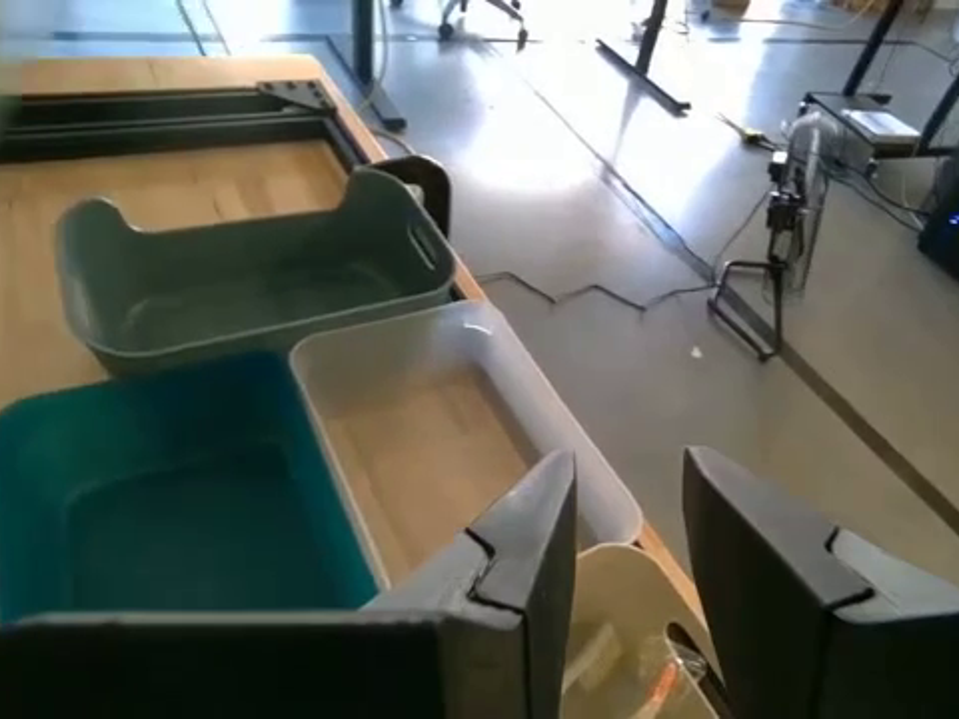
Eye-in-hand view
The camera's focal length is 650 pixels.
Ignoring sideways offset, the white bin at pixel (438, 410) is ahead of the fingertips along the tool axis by 28.6 cm.
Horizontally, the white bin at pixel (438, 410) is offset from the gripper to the left.
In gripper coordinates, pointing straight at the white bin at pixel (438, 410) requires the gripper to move down.
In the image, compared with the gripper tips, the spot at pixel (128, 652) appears lower.
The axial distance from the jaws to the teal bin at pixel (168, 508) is 19.5 cm.
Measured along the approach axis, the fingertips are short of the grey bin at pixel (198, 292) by 33.1 cm.
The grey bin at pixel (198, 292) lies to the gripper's left.
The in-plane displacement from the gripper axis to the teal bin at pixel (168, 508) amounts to 22.8 cm to the left and 13.9 cm down.
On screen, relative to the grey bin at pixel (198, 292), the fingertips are lower.
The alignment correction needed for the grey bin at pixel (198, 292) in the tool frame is 27.0 cm to the left and 5.7 cm down.
